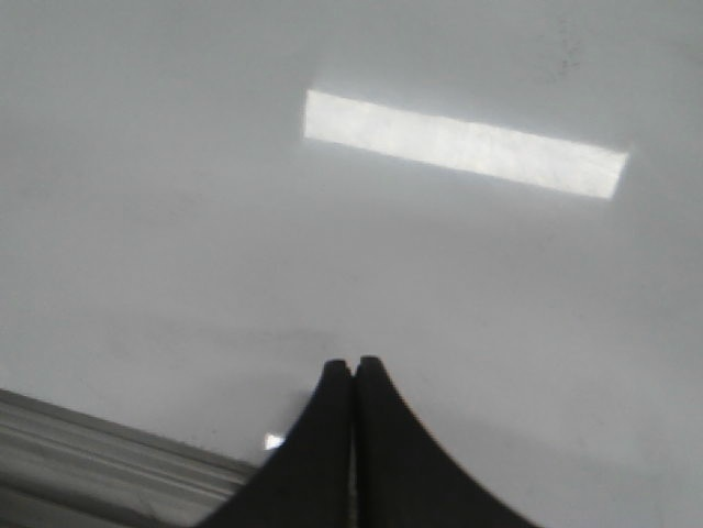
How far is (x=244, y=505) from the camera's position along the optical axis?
0.07 m

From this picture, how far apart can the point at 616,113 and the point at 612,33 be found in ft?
0.10

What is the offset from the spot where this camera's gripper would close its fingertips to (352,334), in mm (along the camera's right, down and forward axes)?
(-2, -8, 36)

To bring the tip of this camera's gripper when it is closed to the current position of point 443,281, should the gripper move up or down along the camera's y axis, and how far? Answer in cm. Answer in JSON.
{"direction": "up", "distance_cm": 2.3}

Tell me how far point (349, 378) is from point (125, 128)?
0.12 m

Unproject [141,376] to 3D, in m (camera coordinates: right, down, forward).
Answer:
(-0.058, 0.033, 0.146)

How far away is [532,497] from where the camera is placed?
144 millimetres

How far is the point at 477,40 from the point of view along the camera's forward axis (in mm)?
180

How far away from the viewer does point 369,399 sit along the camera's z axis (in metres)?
0.09

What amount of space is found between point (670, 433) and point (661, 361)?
0.02 metres

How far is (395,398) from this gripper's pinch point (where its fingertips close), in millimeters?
25

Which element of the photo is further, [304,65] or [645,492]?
[304,65]

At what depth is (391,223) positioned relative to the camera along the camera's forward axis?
0.532 ft

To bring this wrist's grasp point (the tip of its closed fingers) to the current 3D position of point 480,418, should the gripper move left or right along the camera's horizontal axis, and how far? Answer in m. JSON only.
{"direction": "right", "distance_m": 0.034}

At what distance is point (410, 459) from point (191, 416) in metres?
0.09

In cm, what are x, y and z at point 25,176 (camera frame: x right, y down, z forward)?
(-9.8, -2.3, 16.1)

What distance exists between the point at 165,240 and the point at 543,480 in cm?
12.6

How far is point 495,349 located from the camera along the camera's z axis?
0.506ft

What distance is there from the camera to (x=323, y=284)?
15.7 cm

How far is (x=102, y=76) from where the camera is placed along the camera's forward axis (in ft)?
0.57

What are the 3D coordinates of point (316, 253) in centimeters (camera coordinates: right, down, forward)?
(-1.2, 0.0, 15.9)

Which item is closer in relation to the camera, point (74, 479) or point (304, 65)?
point (74, 479)

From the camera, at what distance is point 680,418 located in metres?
0.15
